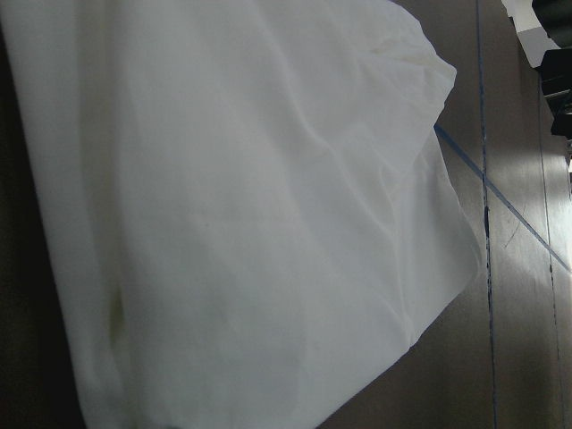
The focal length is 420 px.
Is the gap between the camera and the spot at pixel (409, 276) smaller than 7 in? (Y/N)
N
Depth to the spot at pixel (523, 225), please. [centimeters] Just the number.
66.1
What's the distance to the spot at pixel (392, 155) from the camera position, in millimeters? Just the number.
278
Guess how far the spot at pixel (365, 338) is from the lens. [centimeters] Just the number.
22.8
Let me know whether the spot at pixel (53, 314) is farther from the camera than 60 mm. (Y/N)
Y
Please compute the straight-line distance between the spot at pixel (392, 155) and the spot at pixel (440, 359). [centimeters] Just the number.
18.9
